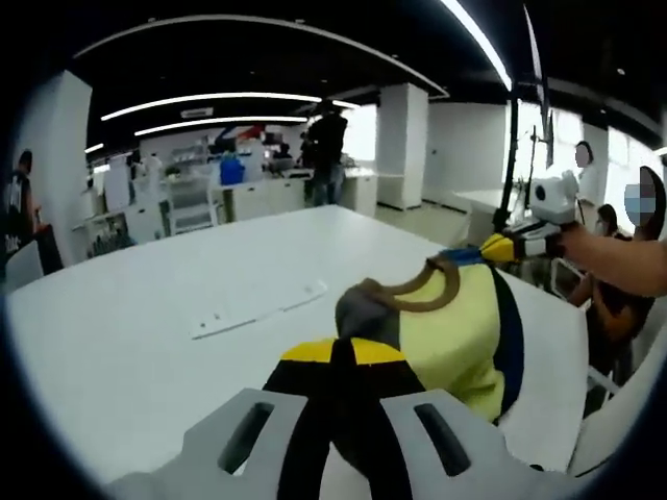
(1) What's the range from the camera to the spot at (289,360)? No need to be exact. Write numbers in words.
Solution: nine centimetres
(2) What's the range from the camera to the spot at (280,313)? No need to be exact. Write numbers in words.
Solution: thirty-eight centimetres
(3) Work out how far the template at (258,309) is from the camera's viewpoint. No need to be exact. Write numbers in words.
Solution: thirty-eight centimetres
